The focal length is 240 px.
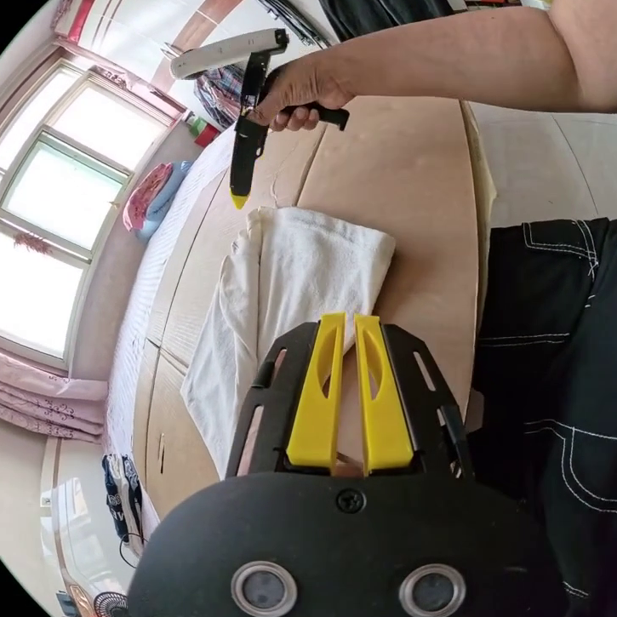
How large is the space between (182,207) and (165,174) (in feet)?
2.899

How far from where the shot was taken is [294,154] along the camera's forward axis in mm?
502

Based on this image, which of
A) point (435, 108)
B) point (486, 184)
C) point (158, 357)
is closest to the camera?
point (486, 184)

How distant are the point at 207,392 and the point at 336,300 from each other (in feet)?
0.929

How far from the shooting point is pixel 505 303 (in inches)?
7.69

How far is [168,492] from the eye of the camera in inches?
18.59

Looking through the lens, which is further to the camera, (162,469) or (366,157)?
(162,469)

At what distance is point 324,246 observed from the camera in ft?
1.010

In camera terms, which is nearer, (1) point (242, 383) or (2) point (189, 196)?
(1) point (242, 383)

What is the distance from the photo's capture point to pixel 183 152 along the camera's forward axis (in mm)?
2426

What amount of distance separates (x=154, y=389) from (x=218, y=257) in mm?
483

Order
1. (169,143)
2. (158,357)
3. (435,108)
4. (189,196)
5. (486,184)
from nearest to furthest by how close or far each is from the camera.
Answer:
(486,184)
(435,108)
(158,357)
(189,196)
(169,143)

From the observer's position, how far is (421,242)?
9.28 inches

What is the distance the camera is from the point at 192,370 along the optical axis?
0.433 meters

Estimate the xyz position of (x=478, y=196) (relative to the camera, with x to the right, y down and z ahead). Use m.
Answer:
(0.184, -0.128, 0.207)

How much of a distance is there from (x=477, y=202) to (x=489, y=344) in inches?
6.20

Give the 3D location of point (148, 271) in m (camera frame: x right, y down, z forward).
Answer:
(-1.152, -0.269, 1.527)

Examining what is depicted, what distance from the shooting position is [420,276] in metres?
0.226

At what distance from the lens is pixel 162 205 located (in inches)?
71.76

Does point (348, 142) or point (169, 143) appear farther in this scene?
point (169, 143)

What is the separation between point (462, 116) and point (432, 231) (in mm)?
223

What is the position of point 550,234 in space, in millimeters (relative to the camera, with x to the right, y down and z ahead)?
(259, -85, 169)

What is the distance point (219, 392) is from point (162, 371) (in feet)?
1.403
